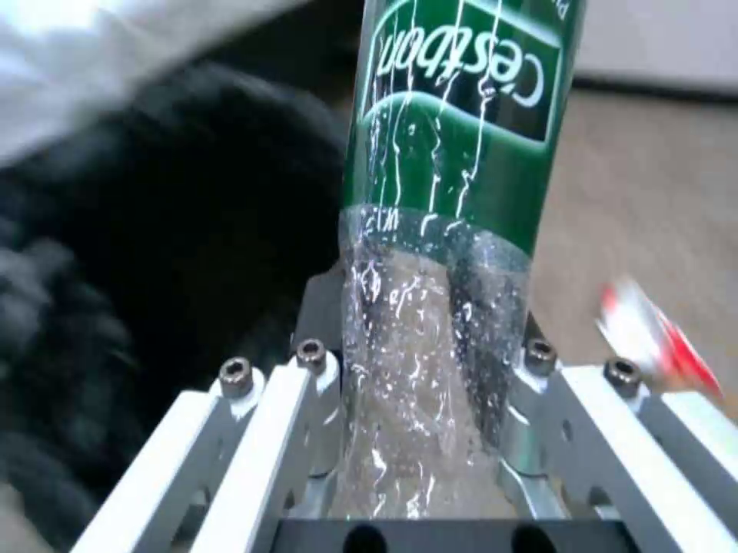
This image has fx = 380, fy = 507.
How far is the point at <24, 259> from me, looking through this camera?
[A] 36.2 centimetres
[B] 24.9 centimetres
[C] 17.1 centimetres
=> B
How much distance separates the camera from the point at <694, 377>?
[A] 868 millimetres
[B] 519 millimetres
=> B
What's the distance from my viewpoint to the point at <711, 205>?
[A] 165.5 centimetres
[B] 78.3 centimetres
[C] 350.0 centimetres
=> B
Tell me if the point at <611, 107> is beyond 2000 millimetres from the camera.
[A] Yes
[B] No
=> B
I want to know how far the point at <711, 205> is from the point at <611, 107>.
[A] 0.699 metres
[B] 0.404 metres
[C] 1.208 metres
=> B
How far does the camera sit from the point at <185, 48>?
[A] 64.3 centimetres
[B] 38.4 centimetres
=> A
